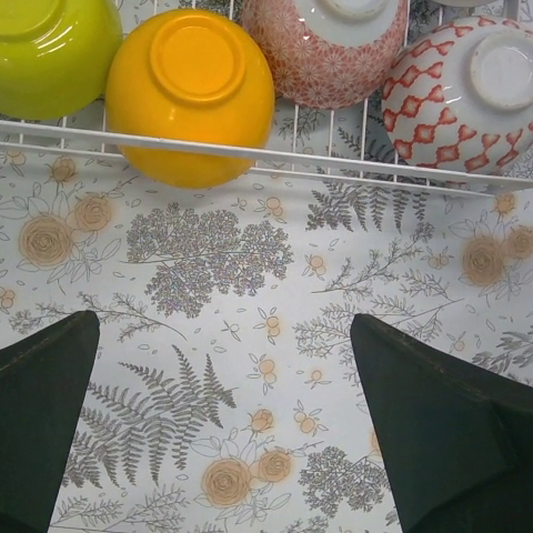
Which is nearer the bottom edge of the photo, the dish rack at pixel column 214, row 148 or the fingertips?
The fingertips are nearer the bottom of the photo than the dish rack at pixel column 214, row 148.
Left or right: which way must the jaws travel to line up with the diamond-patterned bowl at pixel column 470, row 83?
The diamond-patterned bowl at pixel column 470, row 83? right.
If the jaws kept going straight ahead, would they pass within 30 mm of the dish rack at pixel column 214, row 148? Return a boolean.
True
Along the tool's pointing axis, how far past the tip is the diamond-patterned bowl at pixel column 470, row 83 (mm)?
176 mm forward.
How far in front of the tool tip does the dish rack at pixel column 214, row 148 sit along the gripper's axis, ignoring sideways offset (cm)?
Still 12.1 cm.
